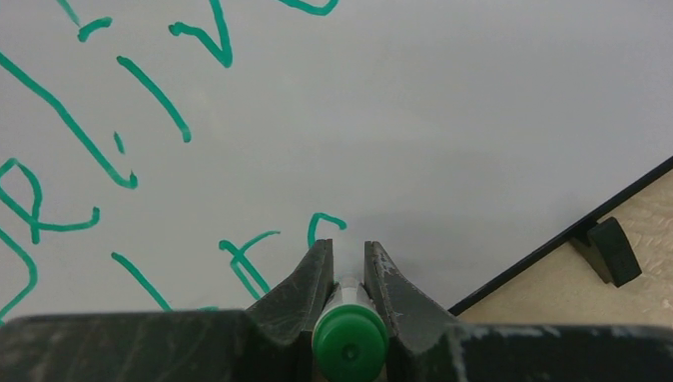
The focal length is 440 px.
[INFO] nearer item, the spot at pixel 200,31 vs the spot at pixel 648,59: the spot at pixel 200,31
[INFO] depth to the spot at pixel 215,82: 140 millimeters
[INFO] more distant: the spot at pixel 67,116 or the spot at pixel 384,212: the spot at pixel 384,212
